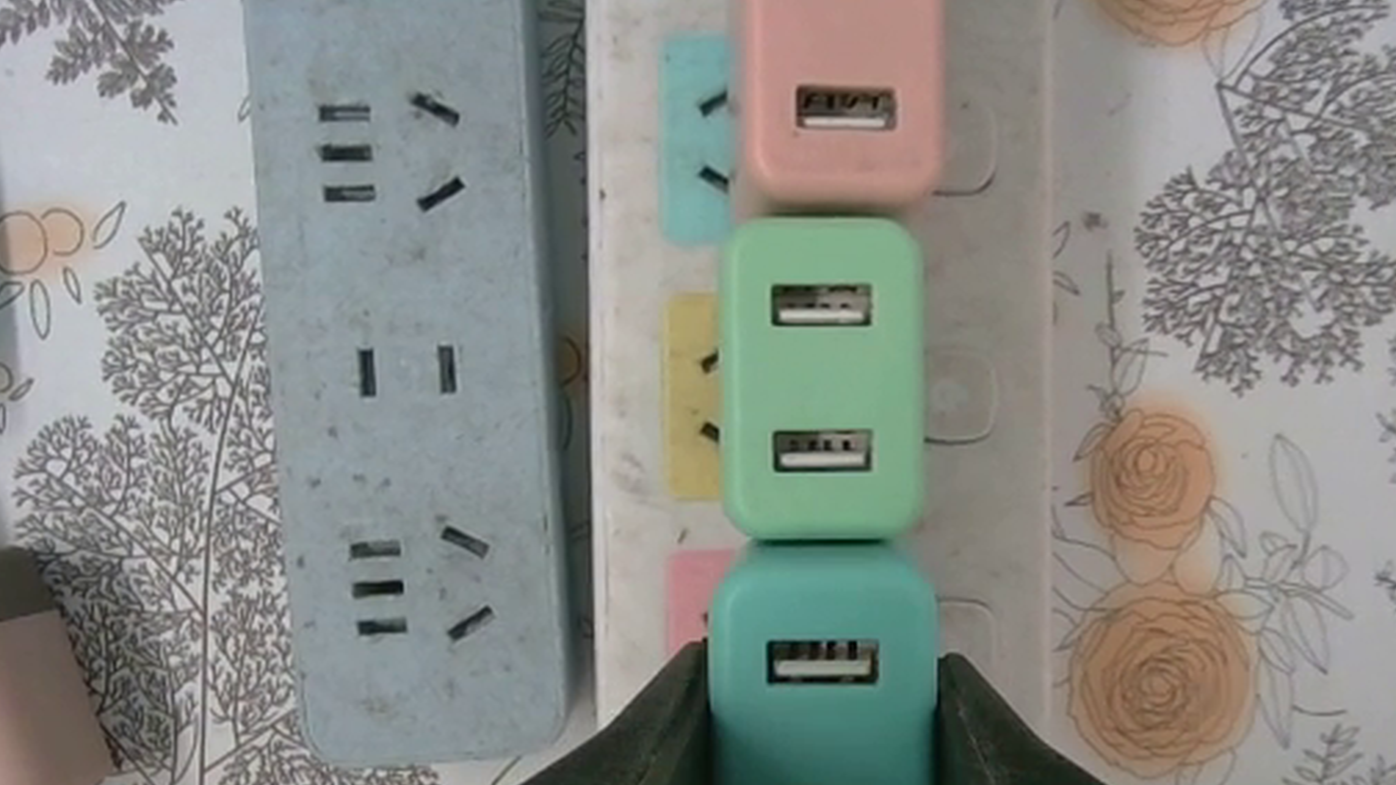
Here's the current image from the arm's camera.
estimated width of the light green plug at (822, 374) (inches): 1.0
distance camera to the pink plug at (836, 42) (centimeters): 13.4
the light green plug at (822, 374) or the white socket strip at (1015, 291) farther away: white socket strip
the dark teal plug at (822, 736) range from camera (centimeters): 12.4
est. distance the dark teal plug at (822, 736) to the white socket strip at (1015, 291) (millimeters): 94
